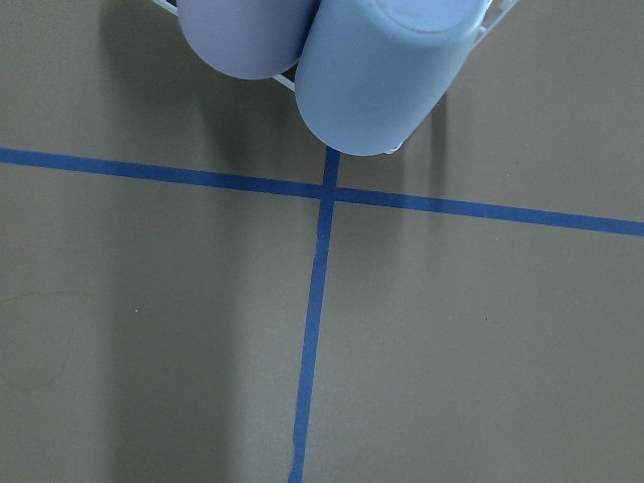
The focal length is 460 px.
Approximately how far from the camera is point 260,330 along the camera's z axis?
1.081 ft

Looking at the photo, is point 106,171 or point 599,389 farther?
point 599,389

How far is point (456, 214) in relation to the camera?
13.05 inches

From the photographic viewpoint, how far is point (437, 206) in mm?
331

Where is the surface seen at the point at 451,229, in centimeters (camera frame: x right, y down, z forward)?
(9.2, -0.7, 33.2)

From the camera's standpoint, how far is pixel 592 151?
1.093 ft

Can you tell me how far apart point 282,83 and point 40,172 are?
17.7cm

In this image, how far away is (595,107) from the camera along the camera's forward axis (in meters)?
0.332

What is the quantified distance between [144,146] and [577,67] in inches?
12.21

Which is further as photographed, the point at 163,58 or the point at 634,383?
the point at 634,383

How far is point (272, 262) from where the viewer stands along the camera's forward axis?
32.8 cm

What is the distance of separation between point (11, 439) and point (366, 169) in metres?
0.315

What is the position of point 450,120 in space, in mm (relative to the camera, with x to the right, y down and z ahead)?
(91, -85, 328)

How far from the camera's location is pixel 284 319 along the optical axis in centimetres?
33.0

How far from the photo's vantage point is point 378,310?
1.090 feet

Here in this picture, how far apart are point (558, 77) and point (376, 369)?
0.246 metres

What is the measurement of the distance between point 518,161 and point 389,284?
0.127m

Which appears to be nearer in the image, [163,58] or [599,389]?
[163,58]

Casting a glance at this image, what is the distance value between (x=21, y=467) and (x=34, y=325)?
0.103 m

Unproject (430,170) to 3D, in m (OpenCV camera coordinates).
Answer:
(0.077, -0.049, 0.329)

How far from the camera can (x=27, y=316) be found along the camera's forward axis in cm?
32.2
